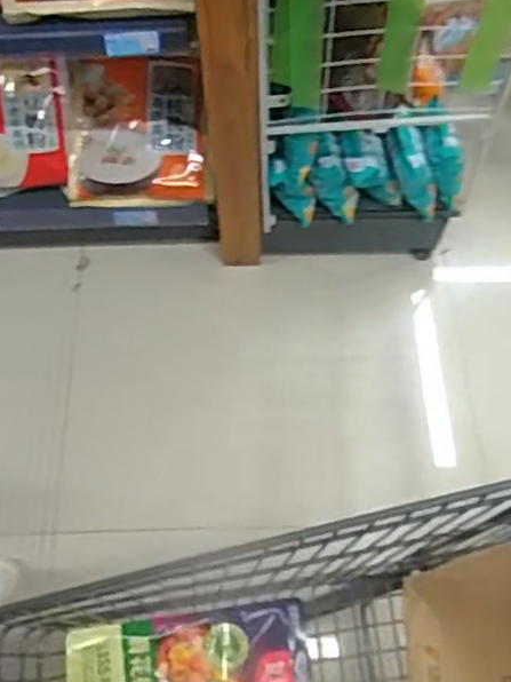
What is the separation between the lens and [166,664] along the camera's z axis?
0.869 meters

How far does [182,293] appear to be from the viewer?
5.338ft

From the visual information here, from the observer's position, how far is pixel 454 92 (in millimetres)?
1193

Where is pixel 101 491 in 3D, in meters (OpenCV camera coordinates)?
(-0.286, 0.266, 1.372)

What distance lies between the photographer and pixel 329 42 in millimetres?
1059

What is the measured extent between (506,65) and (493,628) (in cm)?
82.2

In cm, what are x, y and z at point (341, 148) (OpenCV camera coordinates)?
(16.1, -37.0, 134.6)

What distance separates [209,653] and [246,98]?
726mm

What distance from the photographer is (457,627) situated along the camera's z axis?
869 mm

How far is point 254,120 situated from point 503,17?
40.0cm

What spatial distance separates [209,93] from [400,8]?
1.016 feet

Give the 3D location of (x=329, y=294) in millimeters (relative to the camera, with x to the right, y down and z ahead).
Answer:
(157, -108, 1566)

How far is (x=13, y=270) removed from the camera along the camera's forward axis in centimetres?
164.5

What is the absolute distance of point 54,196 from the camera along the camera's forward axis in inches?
57.46

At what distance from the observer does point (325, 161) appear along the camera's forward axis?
1.319m

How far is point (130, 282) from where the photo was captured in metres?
1.637
